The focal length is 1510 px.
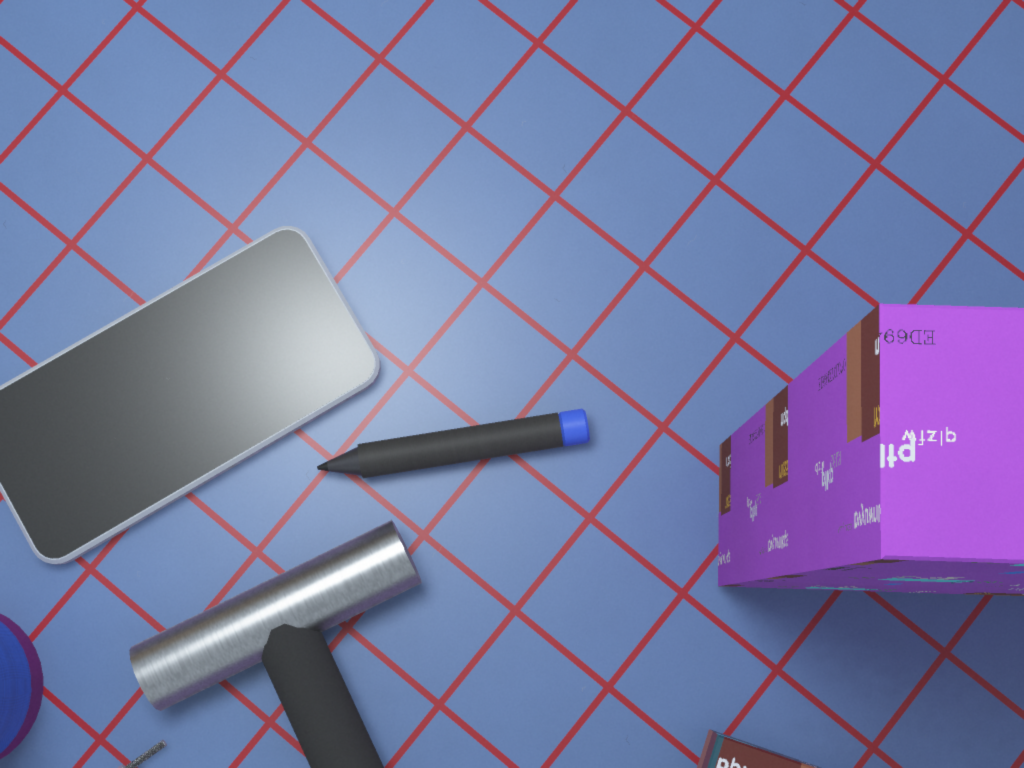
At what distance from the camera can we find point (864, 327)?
1.134 ft

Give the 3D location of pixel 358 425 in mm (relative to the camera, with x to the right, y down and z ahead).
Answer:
(-61, 17, 604)

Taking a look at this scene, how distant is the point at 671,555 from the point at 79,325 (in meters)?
0.255

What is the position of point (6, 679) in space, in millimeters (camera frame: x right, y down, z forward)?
(-183, 107, 548)

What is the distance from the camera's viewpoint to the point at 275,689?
573mm

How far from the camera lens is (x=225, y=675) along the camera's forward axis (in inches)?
22.52

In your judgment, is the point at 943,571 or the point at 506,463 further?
the point at 506,463

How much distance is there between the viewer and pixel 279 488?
601 mm

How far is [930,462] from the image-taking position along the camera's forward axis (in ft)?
1.067

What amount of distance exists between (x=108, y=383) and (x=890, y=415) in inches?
14.34

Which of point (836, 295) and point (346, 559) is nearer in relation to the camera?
point (346, 559)

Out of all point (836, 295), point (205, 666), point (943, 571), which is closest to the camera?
point (943, 571)

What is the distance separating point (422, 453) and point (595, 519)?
0.241 ft

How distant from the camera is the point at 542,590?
59.4cm

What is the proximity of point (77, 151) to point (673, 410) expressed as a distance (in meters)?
0.266

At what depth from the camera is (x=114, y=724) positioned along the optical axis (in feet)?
1.926

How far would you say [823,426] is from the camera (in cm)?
39.0
